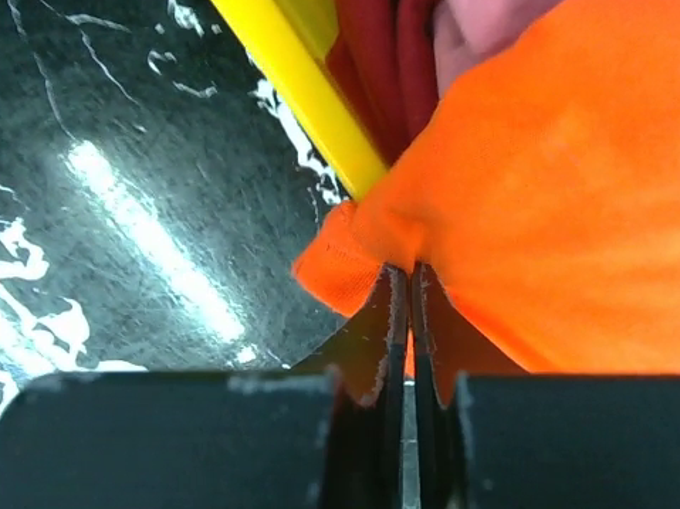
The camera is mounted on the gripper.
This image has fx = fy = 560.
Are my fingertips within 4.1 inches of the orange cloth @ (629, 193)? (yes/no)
yes
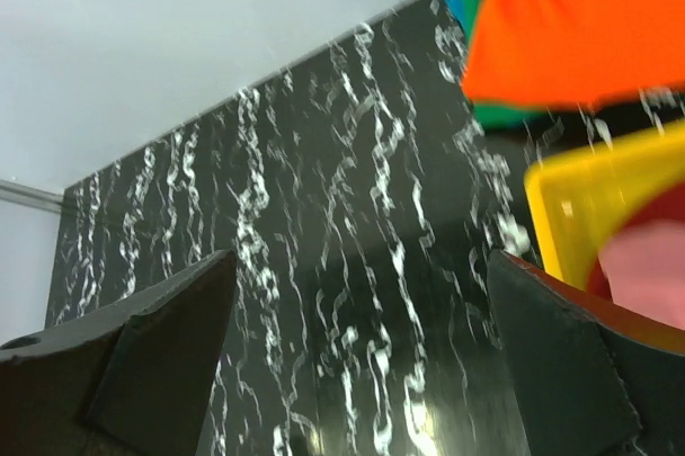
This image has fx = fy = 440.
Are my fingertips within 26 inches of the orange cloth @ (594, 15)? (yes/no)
yes
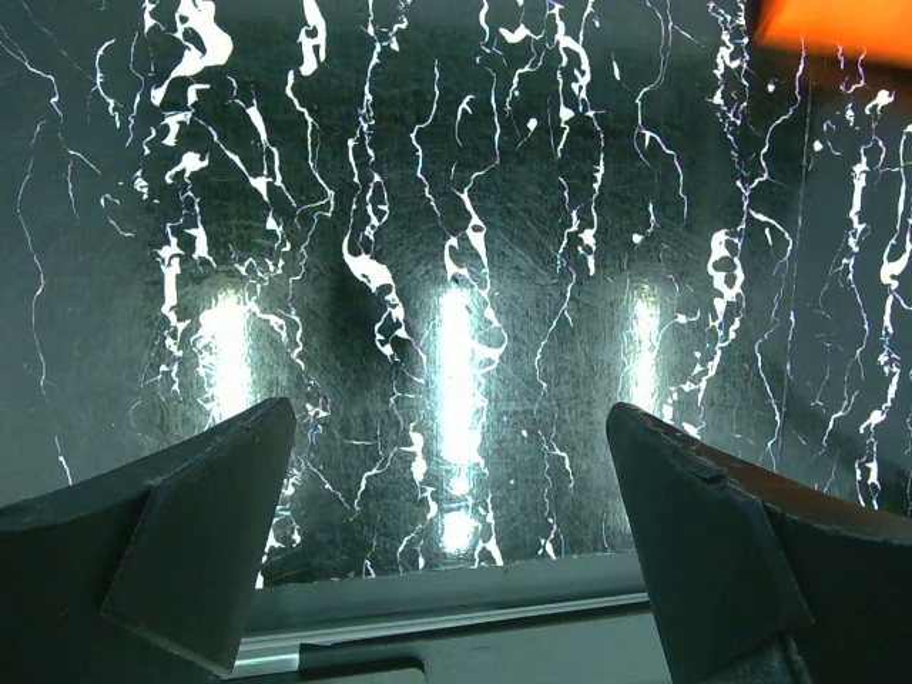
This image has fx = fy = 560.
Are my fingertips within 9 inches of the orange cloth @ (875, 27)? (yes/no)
no
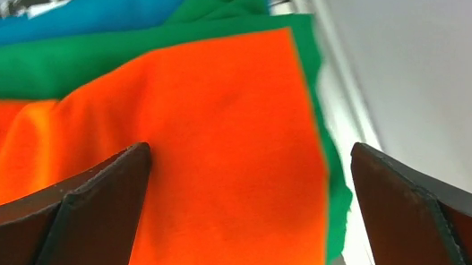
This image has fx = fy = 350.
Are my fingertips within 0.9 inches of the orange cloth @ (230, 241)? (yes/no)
no
